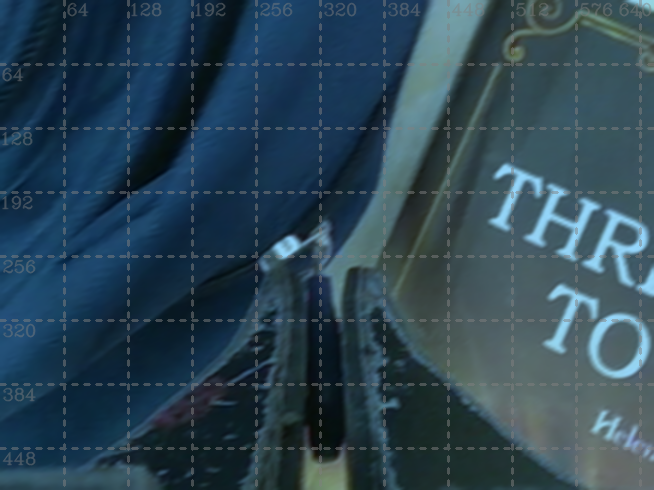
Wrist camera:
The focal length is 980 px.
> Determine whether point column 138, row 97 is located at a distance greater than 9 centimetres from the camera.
Yes.
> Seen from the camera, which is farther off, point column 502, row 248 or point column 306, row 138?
The farther one is point column 502, row 248.
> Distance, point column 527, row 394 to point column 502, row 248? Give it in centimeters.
Estimated: 3.2 centimetres.
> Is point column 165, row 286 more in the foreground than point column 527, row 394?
Yes.
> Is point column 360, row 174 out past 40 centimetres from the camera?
No.
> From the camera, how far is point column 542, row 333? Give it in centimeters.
It's roughly 21.0 centimetres from the lens.
